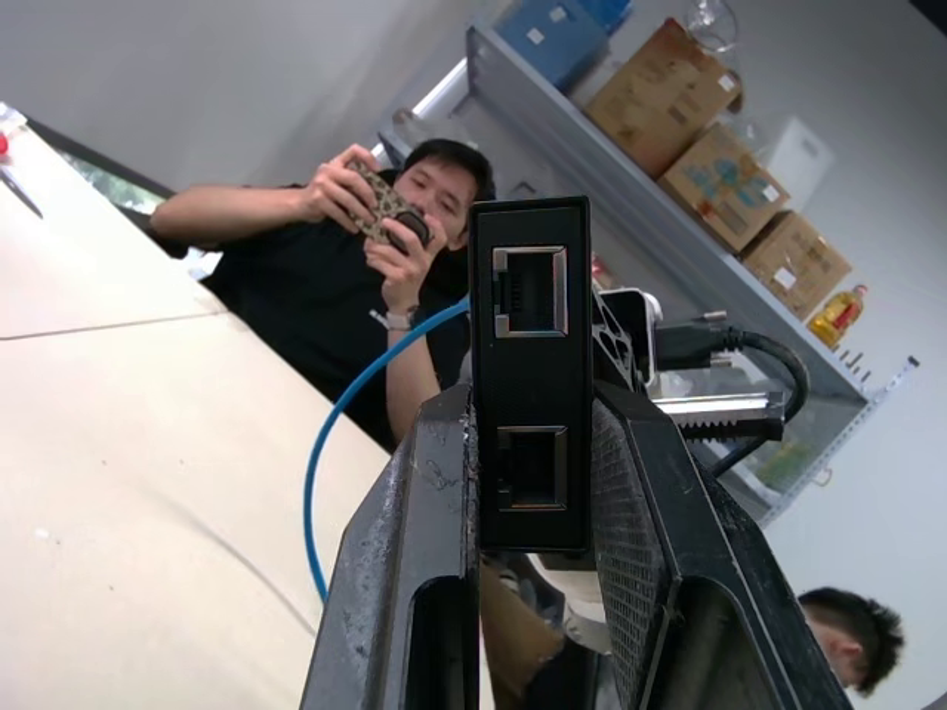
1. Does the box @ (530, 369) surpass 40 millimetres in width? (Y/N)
N
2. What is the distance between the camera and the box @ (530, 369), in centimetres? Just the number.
9.3
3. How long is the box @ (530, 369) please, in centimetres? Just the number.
5.7
